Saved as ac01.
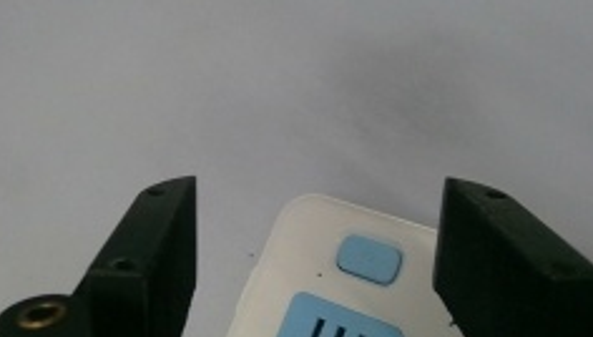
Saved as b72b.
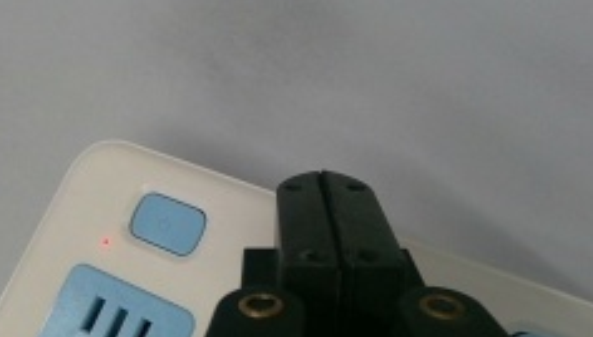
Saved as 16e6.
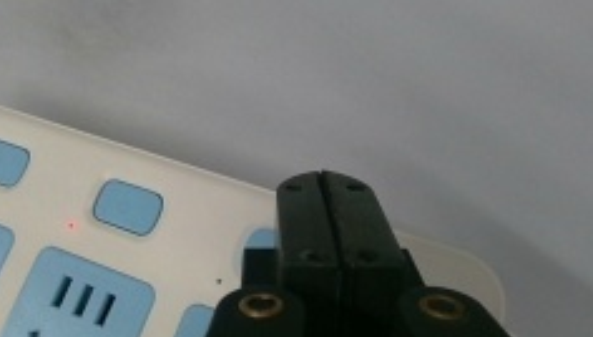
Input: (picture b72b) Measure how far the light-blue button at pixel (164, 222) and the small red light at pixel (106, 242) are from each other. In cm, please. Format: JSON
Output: {"value_cm": 1.5}
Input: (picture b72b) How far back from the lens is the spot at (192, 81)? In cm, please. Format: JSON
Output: {"value_cm": 17.1}
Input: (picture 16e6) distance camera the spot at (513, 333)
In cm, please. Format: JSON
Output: {"value_cm": 14.4}
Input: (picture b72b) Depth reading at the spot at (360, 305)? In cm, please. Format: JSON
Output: {"value_cm": 7.5}
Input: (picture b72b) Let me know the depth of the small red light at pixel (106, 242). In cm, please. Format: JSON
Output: {"value_cm": 12.4}
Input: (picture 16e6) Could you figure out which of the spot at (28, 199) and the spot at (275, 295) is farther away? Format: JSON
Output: {"value": "spot at (28, 199)"}
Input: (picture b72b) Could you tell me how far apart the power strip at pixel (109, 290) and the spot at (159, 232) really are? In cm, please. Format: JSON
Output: {"value_cm": 1.7}
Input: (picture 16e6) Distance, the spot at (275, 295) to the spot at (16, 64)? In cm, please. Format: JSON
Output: {"value_cm": 16.3}
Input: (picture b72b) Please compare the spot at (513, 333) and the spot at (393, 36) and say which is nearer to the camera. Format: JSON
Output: {"value": "spot at (513, 333)"}
